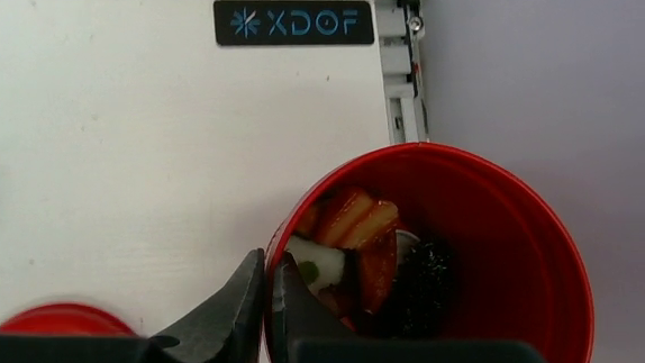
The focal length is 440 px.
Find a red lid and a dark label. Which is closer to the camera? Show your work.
Red lid: at (57, 318), depth: about 24.7 cm
Dark label: at (245, 23), depth: about 29.7 cm
Comparison: 24.7 < 29.7
Closer to the camera: red lid
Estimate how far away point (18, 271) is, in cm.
26.1
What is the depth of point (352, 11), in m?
0.310
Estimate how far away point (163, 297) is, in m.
0.273
